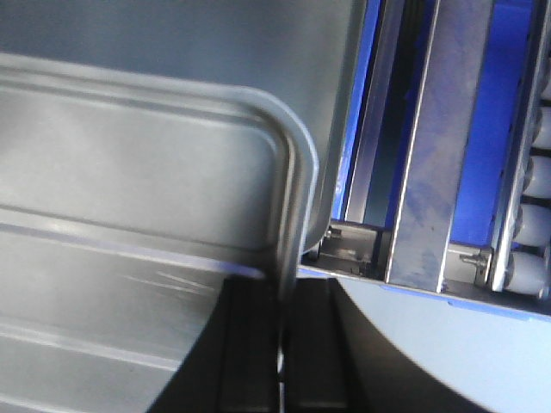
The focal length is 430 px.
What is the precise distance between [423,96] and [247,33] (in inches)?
4.80

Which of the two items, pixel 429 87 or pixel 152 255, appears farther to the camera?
pixel 429 87

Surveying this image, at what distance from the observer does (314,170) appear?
0.115m

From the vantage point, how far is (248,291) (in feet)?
0.338

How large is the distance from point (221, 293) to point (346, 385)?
41 millimetres

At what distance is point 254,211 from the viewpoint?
127 mm

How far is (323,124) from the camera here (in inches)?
11.14

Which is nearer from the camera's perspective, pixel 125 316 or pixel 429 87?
pixel 125 316

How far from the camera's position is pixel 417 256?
263 mm

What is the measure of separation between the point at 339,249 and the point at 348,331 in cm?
20.6

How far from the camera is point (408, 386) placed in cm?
6.5

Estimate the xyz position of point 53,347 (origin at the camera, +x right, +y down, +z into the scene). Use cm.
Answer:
(-7.9, 5.5, 15.2)

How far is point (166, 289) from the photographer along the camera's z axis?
137mm

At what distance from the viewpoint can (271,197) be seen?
0.125 m

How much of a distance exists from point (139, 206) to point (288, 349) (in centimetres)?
7.2

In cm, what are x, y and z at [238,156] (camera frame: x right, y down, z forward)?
(-1.1, -1.1, 12.5)

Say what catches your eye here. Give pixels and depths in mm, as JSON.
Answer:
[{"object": "silver tray", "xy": [130, 199], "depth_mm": 133}]
